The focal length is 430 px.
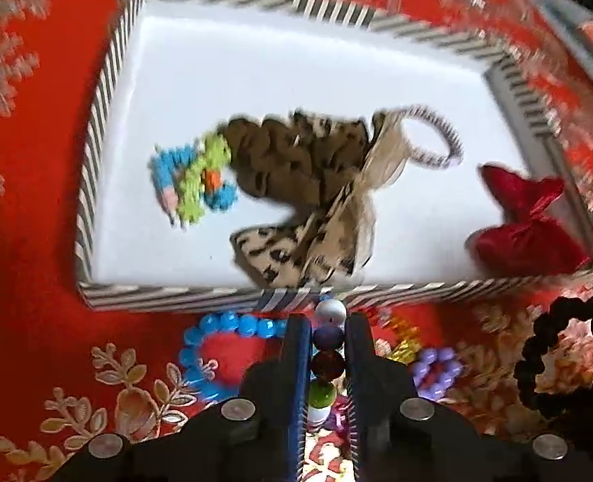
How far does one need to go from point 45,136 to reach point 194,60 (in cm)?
11.2

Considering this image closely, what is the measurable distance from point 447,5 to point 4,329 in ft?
1.68

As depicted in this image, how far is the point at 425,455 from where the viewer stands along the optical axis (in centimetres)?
7.1

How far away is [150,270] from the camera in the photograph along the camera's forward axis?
0.659 feet

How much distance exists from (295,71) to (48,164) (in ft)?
0.58

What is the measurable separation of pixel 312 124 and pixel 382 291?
12.2cm

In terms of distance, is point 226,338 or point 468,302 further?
point 468,302

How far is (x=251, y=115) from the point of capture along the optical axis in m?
0.26

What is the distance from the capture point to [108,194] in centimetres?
21.0

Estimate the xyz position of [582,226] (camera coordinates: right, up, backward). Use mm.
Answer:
(212, 8, -270)

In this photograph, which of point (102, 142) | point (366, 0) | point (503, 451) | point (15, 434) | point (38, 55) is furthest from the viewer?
point (366, 0)

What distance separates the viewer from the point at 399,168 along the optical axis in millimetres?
253

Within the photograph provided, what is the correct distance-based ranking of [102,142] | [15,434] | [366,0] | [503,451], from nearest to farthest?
[503,451] → [15,434] → [102,142] → [366,0]

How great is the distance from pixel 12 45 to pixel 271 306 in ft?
0.86

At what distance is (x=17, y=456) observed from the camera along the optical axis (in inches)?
5.71

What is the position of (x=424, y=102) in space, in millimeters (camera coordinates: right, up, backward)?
(100, 109, -315)

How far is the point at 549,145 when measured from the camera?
0.986 feet

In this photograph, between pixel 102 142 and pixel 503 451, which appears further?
pixel 102 142

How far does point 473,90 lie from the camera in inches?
13.62

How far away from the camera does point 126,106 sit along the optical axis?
237 mm

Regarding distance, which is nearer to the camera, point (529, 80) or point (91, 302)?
point (91, 302)

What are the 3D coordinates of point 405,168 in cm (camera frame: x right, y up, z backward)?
(7.2, 4.8, -27.6)

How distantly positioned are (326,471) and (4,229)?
20.0 centimetres
